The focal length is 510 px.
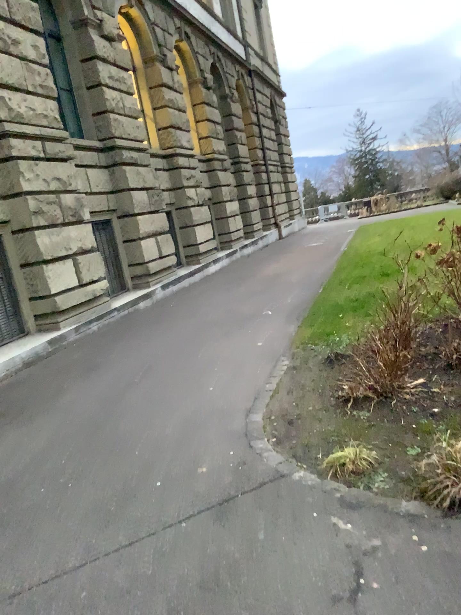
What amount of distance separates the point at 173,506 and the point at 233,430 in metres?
0.98

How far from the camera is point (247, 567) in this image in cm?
223

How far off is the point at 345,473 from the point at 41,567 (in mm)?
1638

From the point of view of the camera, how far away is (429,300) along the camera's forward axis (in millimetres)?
4254

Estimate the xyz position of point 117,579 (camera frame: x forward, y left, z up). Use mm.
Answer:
(2309, 505, -1256)

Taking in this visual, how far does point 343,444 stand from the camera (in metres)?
3.17

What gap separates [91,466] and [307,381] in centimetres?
190

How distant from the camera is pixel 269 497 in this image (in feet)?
8.98

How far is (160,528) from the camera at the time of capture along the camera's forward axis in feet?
8.62

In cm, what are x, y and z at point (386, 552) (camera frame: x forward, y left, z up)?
(217, -67, -107)

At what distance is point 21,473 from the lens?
3.56m

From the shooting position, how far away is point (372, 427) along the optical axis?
3.31 m

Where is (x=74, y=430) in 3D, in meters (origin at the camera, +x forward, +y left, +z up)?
(4.20, 1.27, -1.06)

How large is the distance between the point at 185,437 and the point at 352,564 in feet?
5.89

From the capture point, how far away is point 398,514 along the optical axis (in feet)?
7.90

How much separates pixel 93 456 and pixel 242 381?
159 centimetres

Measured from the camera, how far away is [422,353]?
3885mm
